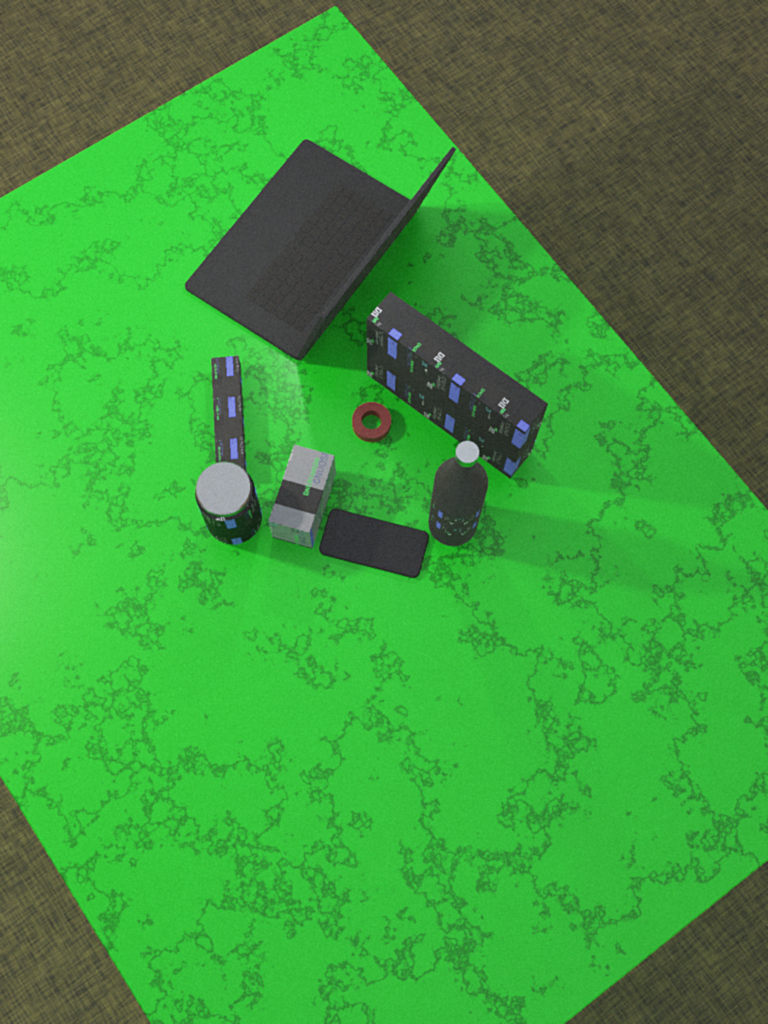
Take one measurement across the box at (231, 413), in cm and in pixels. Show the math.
Real span ≈ 4.6 cm
Edges: (213, 415), (243, 413)
Span in the image = √((243 - 213)² + (415 - 413)²) = 30 px
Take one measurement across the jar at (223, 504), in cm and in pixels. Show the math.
Real span ≈ 8.4 cm
Edges: (201, 514), (255, 492)
Span in the image = √((255 - 201)² + (514 - 492)²) = 58 px
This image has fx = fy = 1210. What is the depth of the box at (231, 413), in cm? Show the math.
Depth = focal length × real span / span in the image = 1210 × 4.6 / 30 = 185.5 cm
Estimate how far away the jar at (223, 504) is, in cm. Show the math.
Depth = focal length × real span / span in the image = 1210 × 8.4 / 58 = 175.2 cm
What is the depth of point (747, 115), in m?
3.06
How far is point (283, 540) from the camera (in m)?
1.85
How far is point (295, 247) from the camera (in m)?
2.00
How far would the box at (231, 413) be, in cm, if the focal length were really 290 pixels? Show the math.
Depth = focal length × real span / span in the image = 290 × 4.6 / 30 = 44.5 cm
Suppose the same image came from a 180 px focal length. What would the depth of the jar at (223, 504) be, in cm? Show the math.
Depth = focal length × real span / span in the image = 180 × 8.4 / 58 = 26.1 cm
